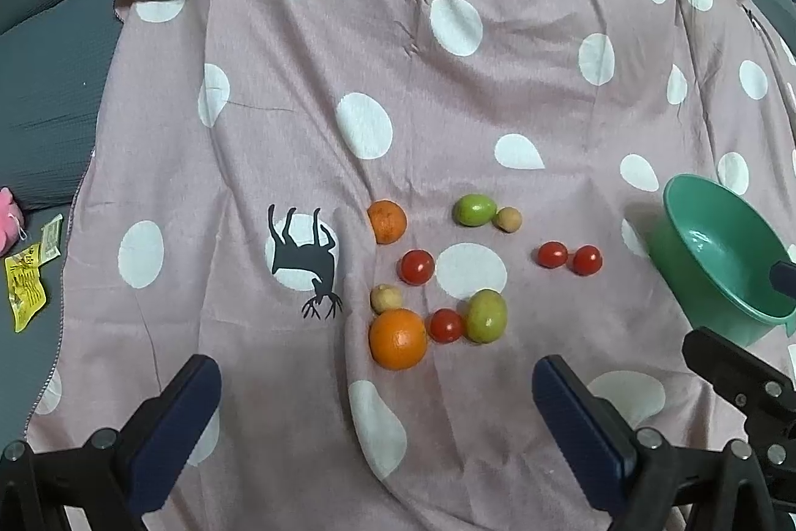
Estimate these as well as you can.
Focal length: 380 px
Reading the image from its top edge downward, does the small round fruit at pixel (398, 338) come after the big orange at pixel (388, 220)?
yes
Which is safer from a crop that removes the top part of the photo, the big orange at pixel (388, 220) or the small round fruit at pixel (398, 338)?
the small round fruit
